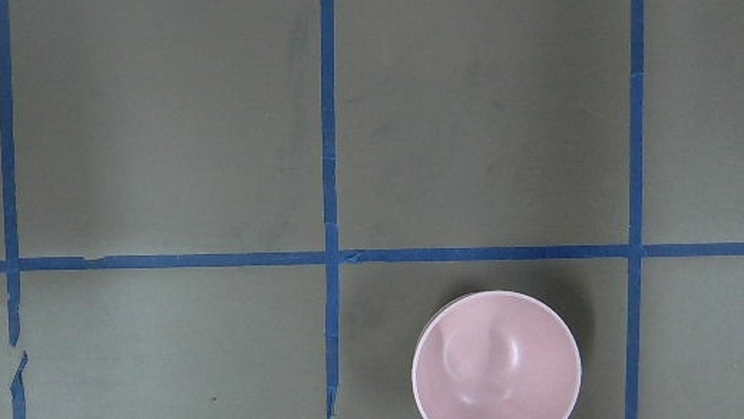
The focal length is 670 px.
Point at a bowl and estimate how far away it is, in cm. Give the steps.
Position in the image: (496, 366)
Endpoints: (412, 375), (581, 375)
Size in pixels = 581 - 412 = 169 px
Real size ~ 11.8 cm
Distance from the camera = focal length * real size / size in pixels = 670 * 11.8 / 169 = 46.8 cm
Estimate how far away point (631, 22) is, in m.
0.503
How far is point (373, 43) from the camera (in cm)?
50.0
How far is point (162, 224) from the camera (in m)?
0.506
